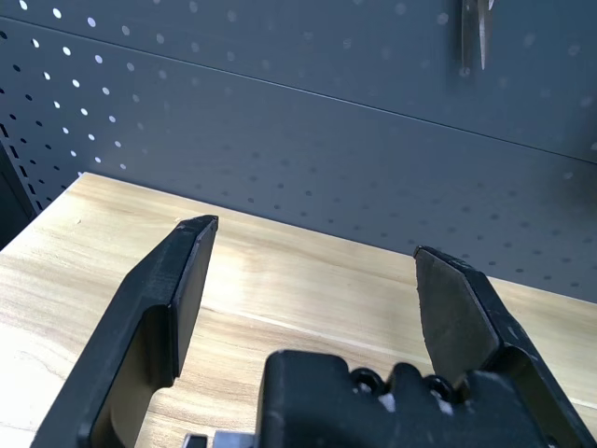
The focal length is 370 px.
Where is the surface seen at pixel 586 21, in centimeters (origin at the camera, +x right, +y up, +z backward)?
(14.7, 10.4, -18.5)

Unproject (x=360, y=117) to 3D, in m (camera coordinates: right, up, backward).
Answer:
(0.044, 0.074, -0.249)

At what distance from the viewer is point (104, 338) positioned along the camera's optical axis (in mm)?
69

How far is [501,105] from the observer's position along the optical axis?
22.4 centimetres

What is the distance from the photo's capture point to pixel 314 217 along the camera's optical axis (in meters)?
0.326

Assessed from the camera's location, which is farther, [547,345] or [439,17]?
[547,345]

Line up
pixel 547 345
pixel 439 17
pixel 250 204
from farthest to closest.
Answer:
pixel 250 204, pixel 547 345, pixel 439 17

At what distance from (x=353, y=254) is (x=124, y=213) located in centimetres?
19.7

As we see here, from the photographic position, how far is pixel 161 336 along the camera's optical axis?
0.264 ft

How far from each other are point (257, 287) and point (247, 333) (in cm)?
3.8

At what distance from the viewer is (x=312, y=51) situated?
0.225m

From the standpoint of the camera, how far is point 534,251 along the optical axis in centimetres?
30.2

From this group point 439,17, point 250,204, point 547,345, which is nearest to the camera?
point 439,17

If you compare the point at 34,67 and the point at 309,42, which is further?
the point at 34,67

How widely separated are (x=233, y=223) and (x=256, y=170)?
51 mm

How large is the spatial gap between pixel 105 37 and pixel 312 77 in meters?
0.142

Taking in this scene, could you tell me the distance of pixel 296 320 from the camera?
25.8cm

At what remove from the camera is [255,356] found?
9.40 inches

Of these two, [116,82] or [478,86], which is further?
[116,82]

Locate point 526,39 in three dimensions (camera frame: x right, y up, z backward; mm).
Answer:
(125, 101, -196)

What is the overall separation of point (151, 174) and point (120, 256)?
8.3 cm

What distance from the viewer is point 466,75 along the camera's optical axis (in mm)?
215

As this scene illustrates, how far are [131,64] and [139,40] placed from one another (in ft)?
0.068
